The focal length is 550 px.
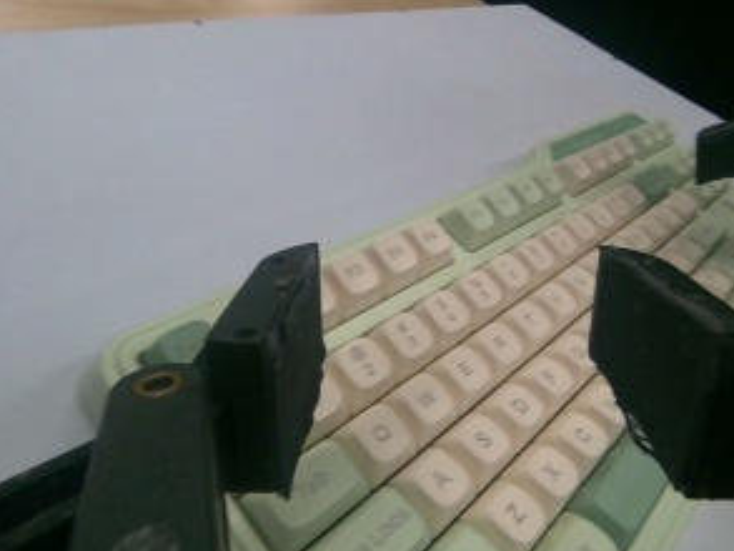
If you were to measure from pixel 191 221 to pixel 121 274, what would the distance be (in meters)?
0.039

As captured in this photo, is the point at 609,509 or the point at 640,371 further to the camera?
the point at 609,509

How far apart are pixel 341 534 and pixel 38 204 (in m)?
0.176

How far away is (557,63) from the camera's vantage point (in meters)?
0.491

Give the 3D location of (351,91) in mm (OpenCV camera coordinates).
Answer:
(-9, -118, 349)

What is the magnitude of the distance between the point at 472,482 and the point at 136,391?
0.099m

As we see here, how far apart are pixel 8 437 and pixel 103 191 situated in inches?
4.37

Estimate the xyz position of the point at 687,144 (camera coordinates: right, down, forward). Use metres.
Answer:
(0.267, -0.110, 0.434)

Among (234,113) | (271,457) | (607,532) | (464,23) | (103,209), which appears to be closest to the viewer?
(271,457)

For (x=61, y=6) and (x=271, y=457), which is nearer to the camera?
(x=271, y=457)

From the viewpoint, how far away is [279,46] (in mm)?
371

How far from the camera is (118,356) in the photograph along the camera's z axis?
146 millimetres

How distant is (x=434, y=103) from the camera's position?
0.366 meters

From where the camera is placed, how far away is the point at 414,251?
19.2 centimetres

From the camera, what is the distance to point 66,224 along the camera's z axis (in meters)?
0.214

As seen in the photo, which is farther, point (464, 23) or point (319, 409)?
point (464, 23)

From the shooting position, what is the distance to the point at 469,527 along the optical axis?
134 mm

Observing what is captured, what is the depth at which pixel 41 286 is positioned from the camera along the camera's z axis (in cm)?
19.2

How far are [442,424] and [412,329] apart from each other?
0.100ft

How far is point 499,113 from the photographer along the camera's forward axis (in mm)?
380

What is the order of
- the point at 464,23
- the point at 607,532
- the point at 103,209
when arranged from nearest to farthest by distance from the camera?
the point at 607,532 → the point at 103,209 → the point at 464,23

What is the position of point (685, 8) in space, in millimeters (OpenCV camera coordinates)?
(390, -327, 638)

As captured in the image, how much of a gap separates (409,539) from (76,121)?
0.783ft
